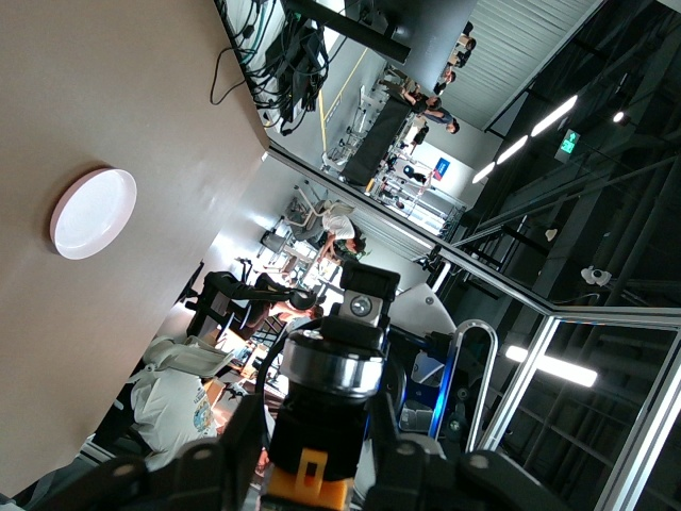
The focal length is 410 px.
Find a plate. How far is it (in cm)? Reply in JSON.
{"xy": [93, 212], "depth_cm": 75.8}
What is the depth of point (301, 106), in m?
1.39
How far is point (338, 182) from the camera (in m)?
1.40
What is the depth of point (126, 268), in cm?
100.1
